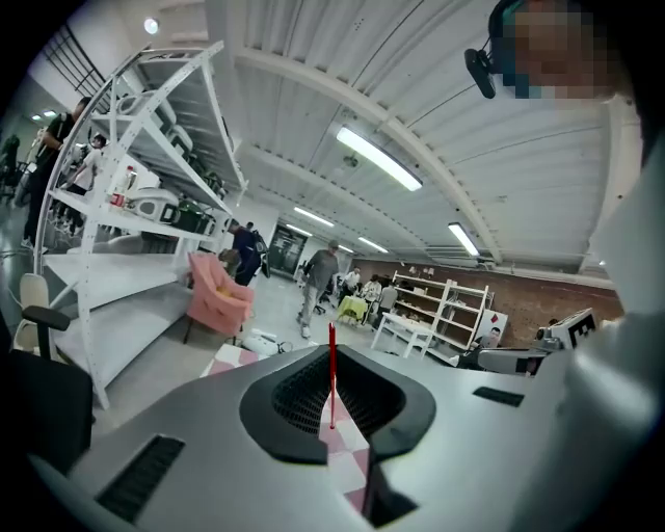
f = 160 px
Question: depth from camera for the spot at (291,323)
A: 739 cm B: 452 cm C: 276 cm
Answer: C

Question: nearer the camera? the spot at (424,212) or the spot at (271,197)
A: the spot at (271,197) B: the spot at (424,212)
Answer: B

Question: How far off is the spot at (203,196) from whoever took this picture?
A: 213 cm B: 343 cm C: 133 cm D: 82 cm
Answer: C

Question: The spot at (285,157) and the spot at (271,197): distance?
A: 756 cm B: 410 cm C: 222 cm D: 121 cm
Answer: C

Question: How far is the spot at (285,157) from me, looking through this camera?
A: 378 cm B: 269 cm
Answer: B

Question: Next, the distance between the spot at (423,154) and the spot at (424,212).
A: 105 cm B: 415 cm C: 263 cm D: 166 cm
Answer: D

